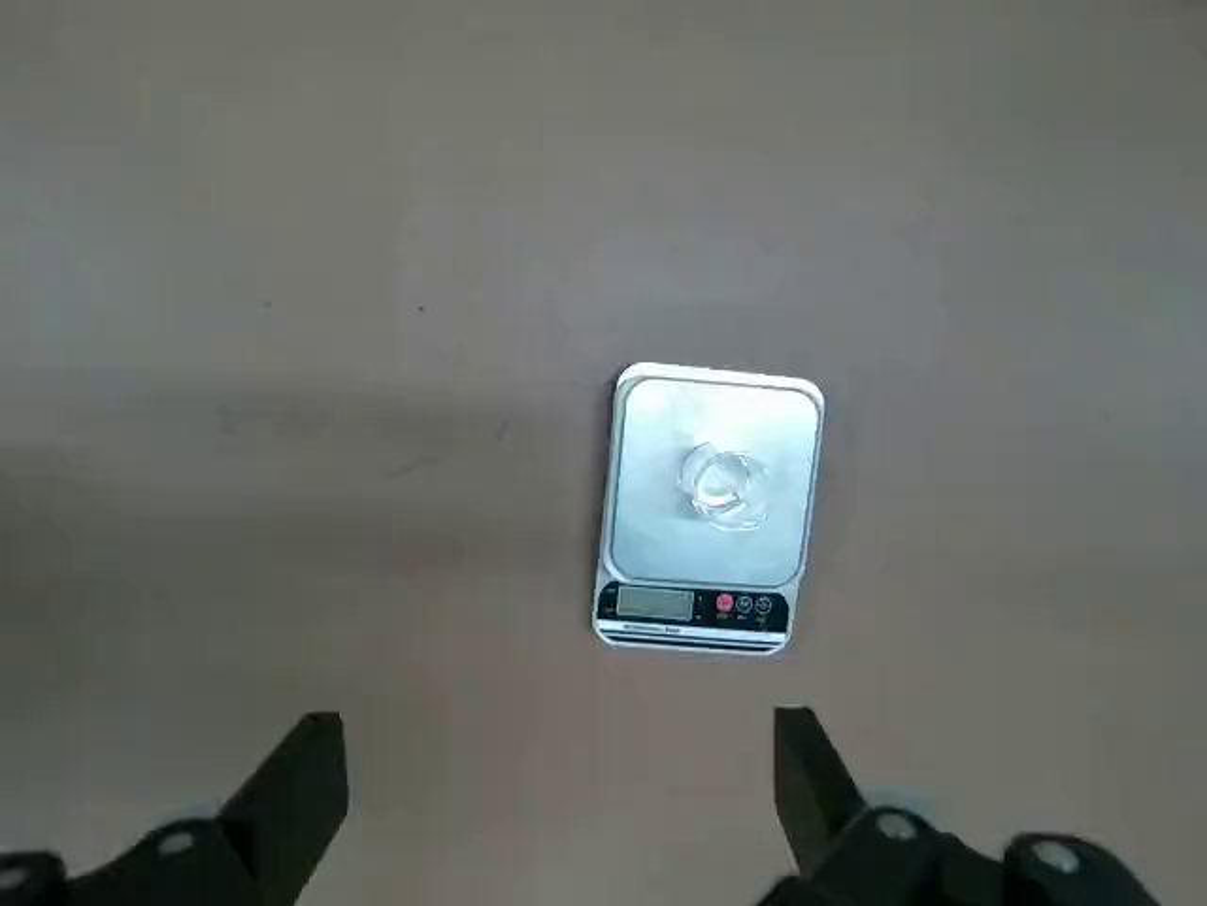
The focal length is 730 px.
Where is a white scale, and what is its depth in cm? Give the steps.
Location: (713, 448)
Opposite edges: (694, 648), (722, 370)
Size in the image = √((722 − 694)² + (648 − 370)²) = 279 px
Physical size ≈ 20.2 cm
Depth = focal length × physical size ÷ size in the image = 730 × 20.2 ÷ 279 = 52.9 cm
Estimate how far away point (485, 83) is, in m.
0.483
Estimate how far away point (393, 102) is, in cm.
48.1
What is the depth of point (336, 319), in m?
0.498
